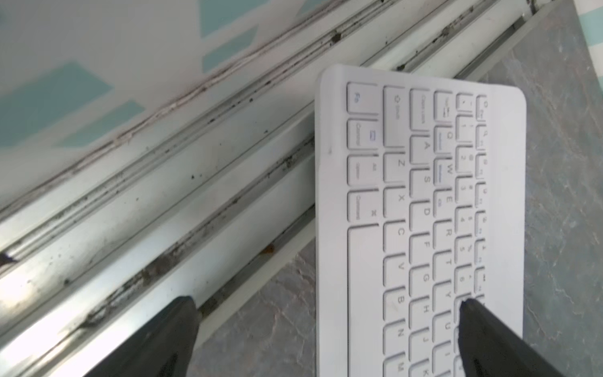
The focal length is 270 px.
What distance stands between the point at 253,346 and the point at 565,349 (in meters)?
0.26

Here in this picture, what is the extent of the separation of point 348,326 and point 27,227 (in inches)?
5.98

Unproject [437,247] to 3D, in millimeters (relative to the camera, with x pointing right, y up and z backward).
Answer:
(78, -31, -152)

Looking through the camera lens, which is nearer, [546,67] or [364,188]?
[364,188]

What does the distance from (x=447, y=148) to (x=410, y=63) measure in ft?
0.18

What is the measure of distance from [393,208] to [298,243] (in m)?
0.05

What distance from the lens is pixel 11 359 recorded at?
0.11 meters

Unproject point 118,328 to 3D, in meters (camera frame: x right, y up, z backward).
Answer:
(-0.073, -0.052, -0.121)

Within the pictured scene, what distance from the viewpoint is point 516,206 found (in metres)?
0.17

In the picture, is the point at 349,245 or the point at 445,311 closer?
the point at 349,245

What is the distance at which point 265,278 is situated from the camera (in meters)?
0.13

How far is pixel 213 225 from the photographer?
0.13 m

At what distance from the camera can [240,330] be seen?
0.12 meters

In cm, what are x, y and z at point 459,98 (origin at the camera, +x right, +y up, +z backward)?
(9.2, 4.9, -14.5)

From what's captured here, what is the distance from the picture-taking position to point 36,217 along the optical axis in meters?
0.13

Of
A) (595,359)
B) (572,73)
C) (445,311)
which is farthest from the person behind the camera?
(595,359)

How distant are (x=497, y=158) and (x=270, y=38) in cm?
15.5

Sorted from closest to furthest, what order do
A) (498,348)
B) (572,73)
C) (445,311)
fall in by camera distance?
(498,348), (445,311), (572,73)

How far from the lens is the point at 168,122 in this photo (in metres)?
0.14

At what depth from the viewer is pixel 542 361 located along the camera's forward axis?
66 millimetres

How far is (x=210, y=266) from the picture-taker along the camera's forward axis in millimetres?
130

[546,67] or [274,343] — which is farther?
[546,67]

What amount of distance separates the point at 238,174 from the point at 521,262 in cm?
19.3
